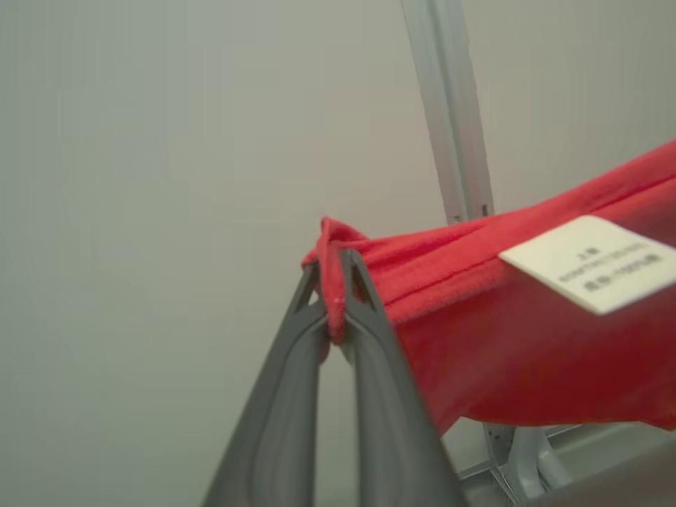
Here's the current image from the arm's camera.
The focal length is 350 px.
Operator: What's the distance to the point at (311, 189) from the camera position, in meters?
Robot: 0.401 m.
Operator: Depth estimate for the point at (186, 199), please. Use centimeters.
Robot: 38.6 cm.
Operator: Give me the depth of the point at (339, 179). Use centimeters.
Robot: 40.1 cm.
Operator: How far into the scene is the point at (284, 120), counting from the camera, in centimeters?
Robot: 37.4 cm.
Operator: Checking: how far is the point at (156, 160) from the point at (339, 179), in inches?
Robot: 8.2 in.
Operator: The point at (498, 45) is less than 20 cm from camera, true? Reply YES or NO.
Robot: NO.
